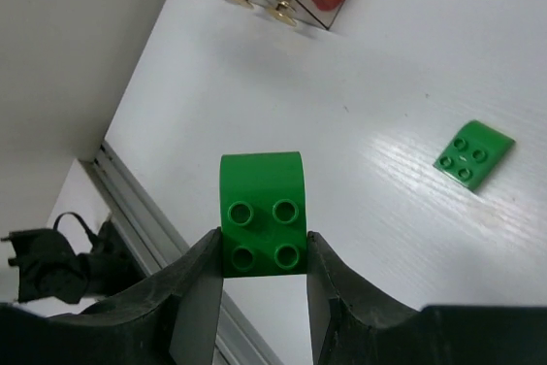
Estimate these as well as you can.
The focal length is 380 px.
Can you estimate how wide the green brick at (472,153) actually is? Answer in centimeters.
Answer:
Approx. 3.5 centimeters
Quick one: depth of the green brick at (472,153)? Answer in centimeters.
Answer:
Approx. 27.1 centimeters
